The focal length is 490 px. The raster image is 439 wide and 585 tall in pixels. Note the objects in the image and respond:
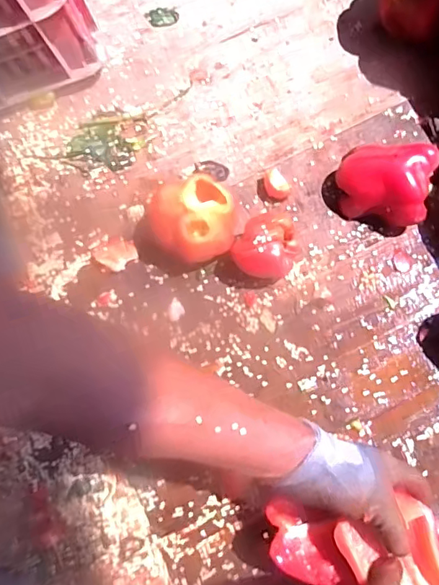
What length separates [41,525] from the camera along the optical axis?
52.9 cm

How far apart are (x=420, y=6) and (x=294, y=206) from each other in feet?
0.896

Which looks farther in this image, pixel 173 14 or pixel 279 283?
pixel 173 14

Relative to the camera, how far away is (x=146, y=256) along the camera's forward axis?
567 millimetres

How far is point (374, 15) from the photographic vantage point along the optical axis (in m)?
0.615

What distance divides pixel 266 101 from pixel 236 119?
0.146 feet

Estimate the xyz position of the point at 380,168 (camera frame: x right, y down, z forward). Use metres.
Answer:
(0.171, -0.132, 0.496)

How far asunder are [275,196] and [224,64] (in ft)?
0.655

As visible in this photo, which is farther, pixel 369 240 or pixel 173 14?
pixel 173 14

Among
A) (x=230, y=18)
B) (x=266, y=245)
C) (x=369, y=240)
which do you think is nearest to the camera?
(x=266, y=245)

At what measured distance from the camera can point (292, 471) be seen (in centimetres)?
35.8

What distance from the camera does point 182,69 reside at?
61.8 cm

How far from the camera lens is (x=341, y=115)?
1.909 feet

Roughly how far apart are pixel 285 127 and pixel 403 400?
345 millimetres

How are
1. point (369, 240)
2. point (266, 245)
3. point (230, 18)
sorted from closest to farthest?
point (266, 245), point (369, 240), point (230, 18)

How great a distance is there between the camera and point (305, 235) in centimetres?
55.5

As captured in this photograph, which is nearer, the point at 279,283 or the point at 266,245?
the point at 266,245

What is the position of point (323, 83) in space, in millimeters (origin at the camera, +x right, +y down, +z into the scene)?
(133, -266, 596)

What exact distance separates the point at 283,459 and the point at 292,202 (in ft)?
1.026

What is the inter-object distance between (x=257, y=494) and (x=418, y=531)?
0.528 ft

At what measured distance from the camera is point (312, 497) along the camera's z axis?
0.370 metres

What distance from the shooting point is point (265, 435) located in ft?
1.116

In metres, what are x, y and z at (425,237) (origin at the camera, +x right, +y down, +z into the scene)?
(0.238, -0.064, 0.537)
